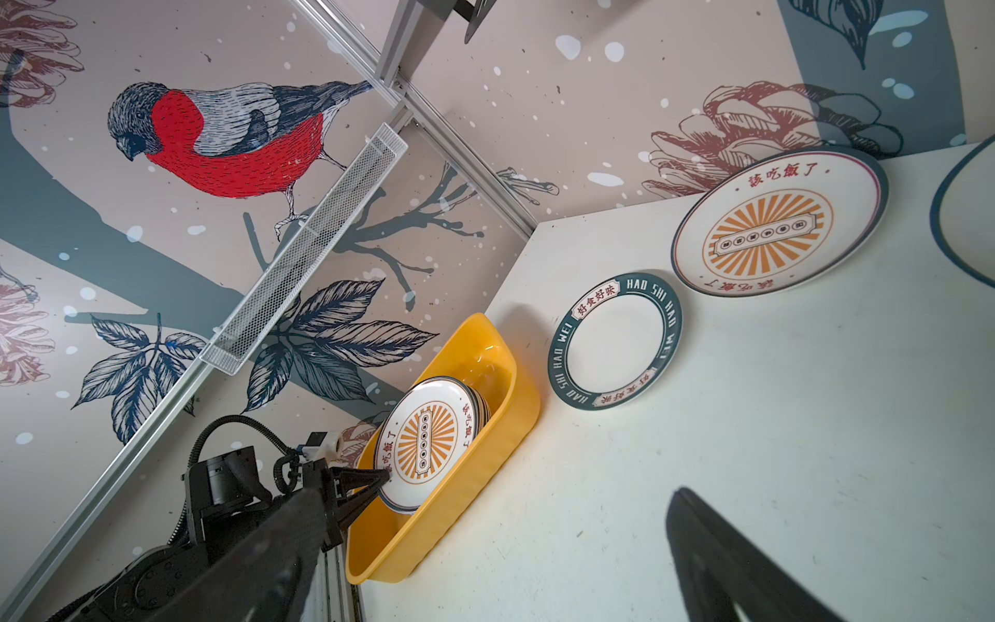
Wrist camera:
In the photo, does the sunburst plate at [775, 226] lie right or left of the green lettered-rim plate at [613, 342]? right
In this photo, which way must the green lettered-rim plate at [613, 342] travel vertically to reach the sunburst plate at [775, 226]: up or down? up
